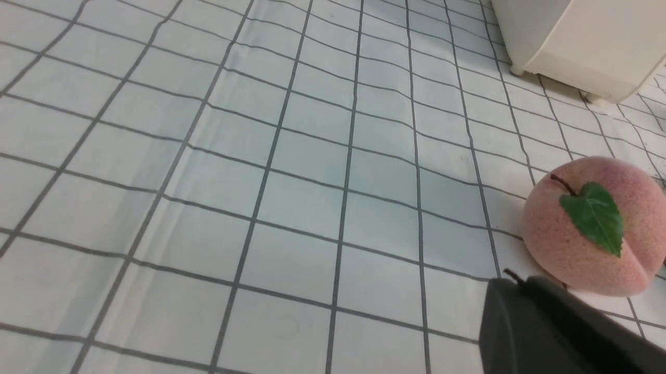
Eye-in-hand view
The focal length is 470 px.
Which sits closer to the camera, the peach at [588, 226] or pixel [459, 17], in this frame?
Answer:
That's the peach at [588, 226].
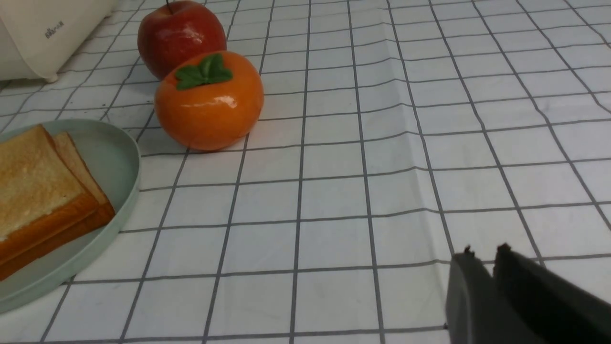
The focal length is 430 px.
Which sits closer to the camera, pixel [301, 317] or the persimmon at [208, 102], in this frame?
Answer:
That's pixel [301, 317].
